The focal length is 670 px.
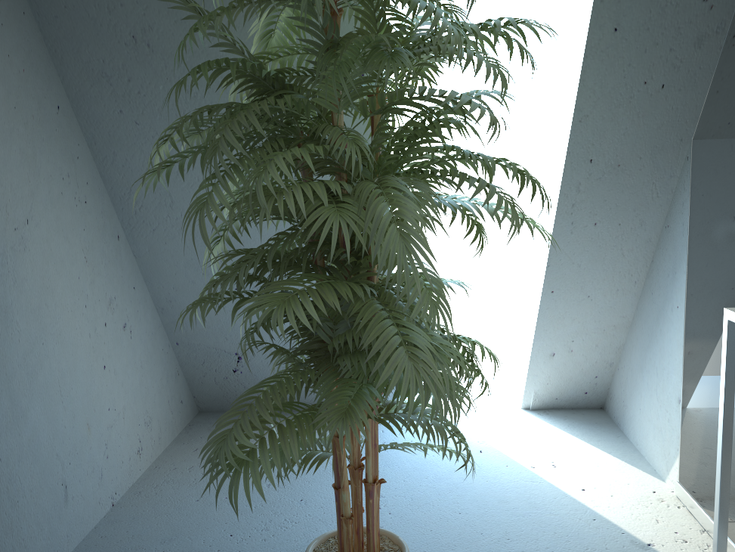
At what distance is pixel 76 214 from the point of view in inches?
95.5

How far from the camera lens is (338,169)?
5.12 ft

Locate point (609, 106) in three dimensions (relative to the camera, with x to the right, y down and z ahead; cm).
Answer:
(85, -59, 233)

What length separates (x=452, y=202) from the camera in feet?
5.45

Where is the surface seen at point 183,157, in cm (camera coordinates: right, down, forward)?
(-44, -28, 162)

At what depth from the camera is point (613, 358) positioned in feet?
10.9

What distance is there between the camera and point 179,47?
1399 mm

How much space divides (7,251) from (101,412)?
2.74 feet

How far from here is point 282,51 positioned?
5.82 ft

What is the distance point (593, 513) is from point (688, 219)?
1143mm

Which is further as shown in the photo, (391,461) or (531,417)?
(531,417)

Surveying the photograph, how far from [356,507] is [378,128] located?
975 millimetres

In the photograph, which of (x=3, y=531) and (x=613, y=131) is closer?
(x=3, y=531)

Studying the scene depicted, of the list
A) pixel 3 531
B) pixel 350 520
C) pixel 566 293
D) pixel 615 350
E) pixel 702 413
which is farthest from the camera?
pixel 615 350

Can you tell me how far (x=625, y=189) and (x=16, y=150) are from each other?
7.01 feet

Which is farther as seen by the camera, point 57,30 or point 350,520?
point 57,30

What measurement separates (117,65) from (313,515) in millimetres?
1765

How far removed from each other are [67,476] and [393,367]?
161 cm

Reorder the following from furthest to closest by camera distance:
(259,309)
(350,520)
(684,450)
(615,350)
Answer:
(615,350), (684,450), (350,520), (259,309)

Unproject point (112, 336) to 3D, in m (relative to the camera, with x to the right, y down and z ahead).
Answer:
(-1.02, 0.24, 2.70)

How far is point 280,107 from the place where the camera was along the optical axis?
60.6 inches

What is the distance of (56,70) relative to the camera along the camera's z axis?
2307mm

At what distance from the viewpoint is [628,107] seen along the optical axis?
2.33 metres
